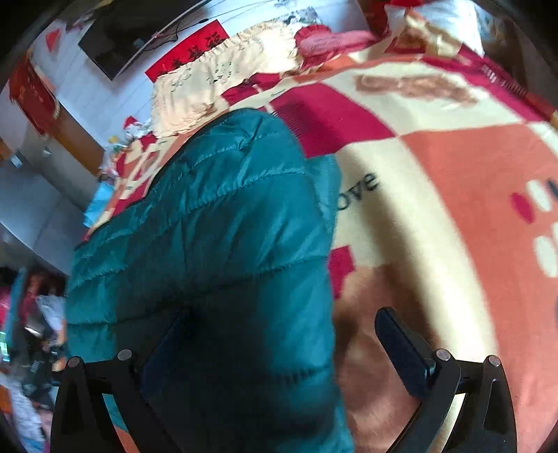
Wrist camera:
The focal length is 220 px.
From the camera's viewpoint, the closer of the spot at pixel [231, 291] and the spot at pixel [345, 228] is the spot at pixel [231, 291].
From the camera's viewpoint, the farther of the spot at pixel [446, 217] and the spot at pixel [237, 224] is the spot at pixel [446, 217].
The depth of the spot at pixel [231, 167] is twelve centimetres.
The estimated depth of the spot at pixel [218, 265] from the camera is ten centimetres.
